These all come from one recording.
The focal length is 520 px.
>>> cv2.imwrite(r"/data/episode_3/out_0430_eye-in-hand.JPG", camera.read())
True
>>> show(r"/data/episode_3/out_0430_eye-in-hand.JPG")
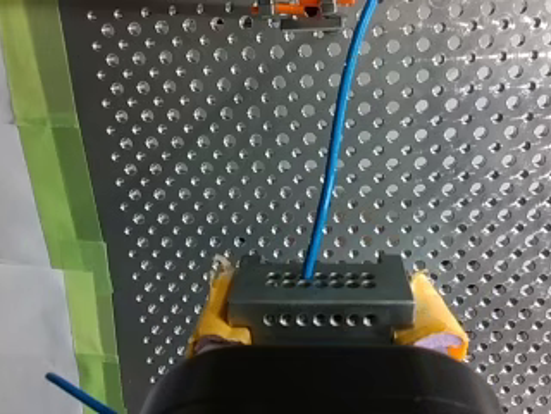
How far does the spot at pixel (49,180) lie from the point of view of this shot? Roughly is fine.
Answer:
425mm
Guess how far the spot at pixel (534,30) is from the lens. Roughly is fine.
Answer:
329mm
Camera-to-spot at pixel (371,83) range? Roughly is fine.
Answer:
357mm
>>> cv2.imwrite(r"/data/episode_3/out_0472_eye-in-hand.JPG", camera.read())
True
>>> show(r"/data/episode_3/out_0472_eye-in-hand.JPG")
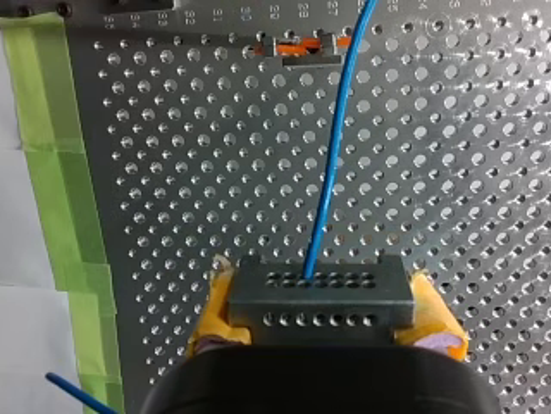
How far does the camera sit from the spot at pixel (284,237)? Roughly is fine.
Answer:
405mm
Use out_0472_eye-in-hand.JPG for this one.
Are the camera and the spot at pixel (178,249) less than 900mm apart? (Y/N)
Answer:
Y
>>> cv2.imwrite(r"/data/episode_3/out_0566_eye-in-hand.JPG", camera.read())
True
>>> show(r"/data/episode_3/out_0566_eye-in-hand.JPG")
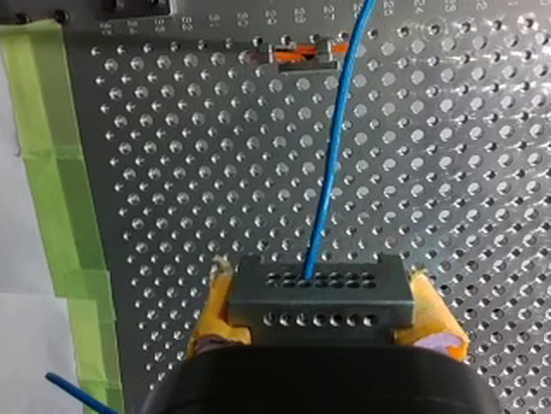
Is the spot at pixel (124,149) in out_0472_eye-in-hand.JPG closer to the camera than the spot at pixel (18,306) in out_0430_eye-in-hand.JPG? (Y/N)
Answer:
Y
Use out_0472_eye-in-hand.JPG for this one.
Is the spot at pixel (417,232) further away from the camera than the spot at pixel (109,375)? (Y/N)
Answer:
N
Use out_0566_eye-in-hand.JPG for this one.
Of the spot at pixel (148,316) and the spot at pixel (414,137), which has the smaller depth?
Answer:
the spot at pixel (414,137)
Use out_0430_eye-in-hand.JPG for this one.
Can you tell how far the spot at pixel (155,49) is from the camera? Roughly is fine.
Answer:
378mm
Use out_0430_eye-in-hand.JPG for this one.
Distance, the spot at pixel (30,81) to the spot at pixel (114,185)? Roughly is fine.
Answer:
95mm
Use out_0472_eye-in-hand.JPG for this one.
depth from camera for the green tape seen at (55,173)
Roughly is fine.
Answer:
424mm
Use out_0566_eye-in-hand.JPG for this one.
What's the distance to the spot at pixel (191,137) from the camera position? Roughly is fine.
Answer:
395mm
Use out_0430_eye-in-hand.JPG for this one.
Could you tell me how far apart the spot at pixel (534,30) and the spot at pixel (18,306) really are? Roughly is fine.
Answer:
464mm
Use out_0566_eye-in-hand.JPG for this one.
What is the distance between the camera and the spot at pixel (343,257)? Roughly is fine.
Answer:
401mm
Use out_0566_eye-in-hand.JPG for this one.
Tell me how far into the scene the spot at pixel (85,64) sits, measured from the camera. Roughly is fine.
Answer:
394mm
